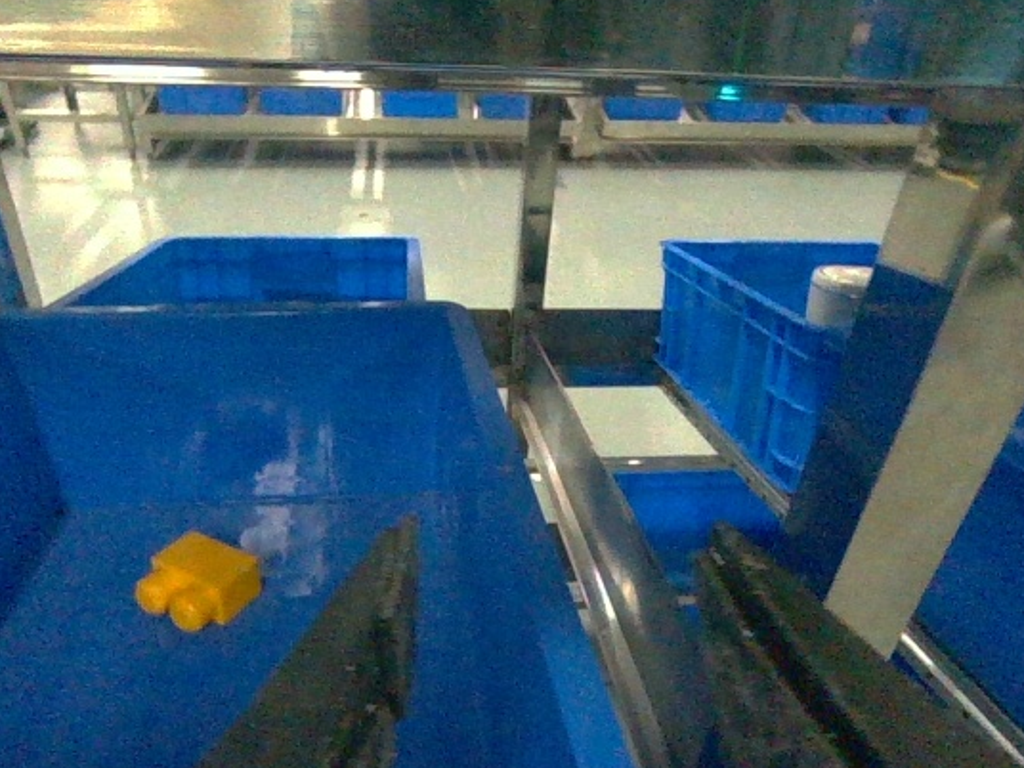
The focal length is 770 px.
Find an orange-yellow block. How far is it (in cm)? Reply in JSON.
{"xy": [203, 581], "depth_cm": 49.9}
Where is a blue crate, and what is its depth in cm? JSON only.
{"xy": [58, 442], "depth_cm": 58.9}
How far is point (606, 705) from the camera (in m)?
0.246
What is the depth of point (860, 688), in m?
0.070
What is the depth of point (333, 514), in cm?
61.2
